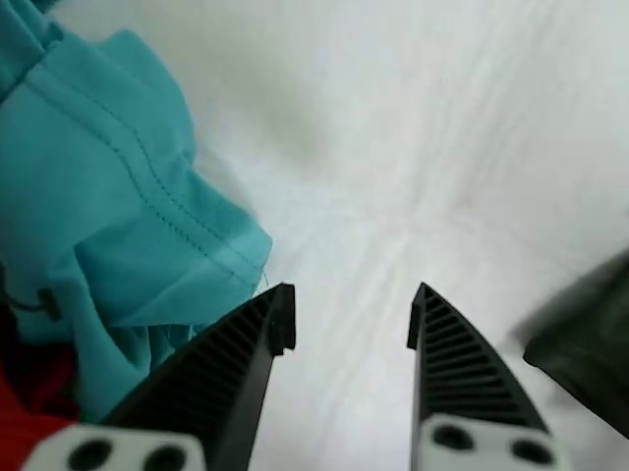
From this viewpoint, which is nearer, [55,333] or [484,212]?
[55,333]

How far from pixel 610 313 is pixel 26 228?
8.00 inches

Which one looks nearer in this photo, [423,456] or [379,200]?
[423,456]

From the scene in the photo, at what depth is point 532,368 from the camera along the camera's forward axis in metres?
0.20

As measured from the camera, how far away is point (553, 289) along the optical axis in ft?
0.59

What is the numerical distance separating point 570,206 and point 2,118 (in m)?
0.18

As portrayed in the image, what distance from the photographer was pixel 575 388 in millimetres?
192

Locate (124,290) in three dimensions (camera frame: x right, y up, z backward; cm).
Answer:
(-5.5, -1.6, -12.9)

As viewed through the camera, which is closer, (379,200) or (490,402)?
(490,402)

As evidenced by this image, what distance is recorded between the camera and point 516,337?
0.618 feet

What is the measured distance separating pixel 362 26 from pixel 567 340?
5.65 inches

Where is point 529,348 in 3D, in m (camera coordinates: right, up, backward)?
(0.090, -0.048, -0.187)

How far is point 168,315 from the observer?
141mm

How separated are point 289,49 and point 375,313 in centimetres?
10.5

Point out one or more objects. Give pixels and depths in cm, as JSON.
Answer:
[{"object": "crumpled teal shirt", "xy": [109, 186], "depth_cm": 11.5}]

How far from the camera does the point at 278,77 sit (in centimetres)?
14.5

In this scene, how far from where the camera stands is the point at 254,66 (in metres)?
0.14

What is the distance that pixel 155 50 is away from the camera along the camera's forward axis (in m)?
0.14
